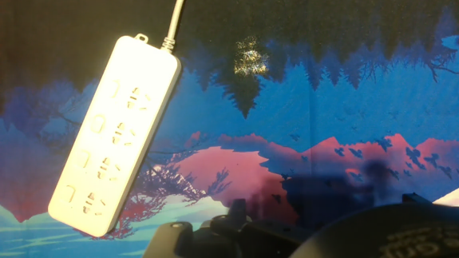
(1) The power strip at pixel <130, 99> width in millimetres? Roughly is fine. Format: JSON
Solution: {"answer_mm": 74}
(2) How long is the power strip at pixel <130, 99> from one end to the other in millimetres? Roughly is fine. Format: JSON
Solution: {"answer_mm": 216}
